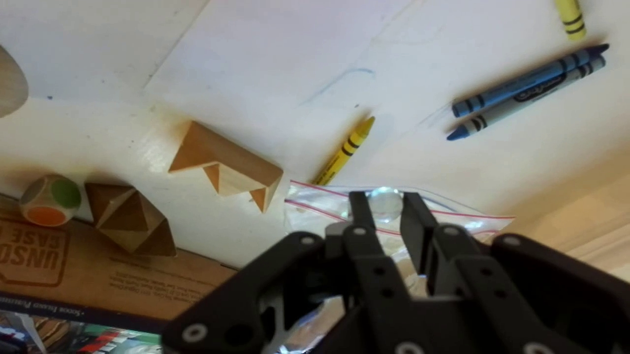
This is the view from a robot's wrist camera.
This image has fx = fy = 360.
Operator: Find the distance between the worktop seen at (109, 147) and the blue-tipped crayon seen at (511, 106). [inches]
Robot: 8.8 inches
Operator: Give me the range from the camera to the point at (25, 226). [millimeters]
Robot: 189 millimeters
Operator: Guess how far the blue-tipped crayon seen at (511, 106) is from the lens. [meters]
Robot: 0.211 meters
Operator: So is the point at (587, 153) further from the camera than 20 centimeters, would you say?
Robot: yes
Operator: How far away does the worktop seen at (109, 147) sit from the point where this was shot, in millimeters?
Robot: 184 millimeters
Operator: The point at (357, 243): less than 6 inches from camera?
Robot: yes
